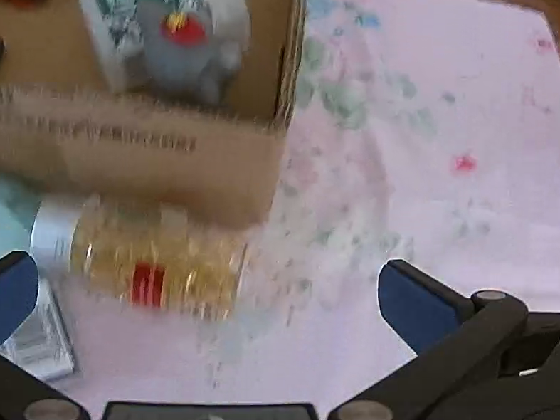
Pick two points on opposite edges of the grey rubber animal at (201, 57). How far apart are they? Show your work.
Actual size ≈ 4.5 cm
Edges: (143, 46), (240, 65)
Size in the image = sqrt((240 - 143)^2 + (65 - 46)^2) = 99 px
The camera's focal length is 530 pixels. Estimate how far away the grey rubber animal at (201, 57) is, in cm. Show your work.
Depth = focal length * actual size / size in the image = 530 * 4.5 / 99 = 24.1 cm
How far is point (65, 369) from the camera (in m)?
0.204
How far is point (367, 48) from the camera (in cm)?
35.4
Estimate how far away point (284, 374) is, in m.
0.217
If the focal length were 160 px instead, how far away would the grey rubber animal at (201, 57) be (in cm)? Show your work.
Depth = focal length * actual size / size in the image = 160 * 4.5 / 99 = 7.3 cm
